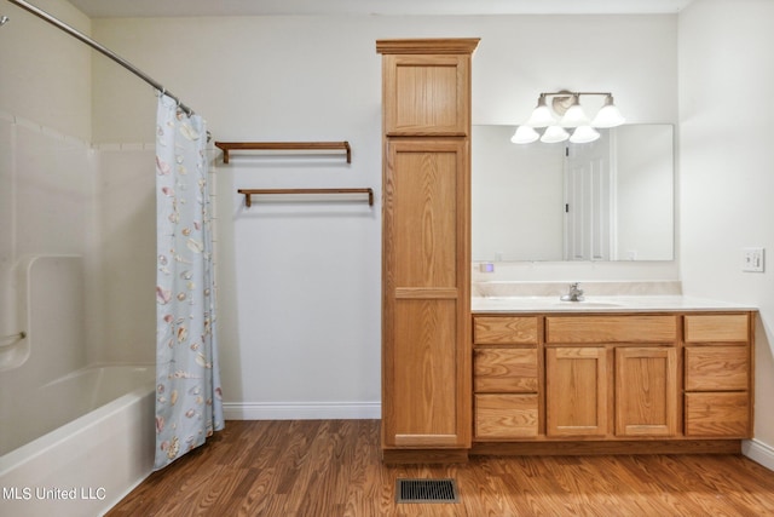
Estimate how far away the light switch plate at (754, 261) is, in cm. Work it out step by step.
Opposite edges: (753, 247), (753, 272)
Actual size ~ 13.2 cm
Size in pixels = 272 - 247 = 25 px
Focal length ~ 380 px
Distance = focal length * actual size / size in pixels = 380 * 13.2 / 25 = 200.6 cm
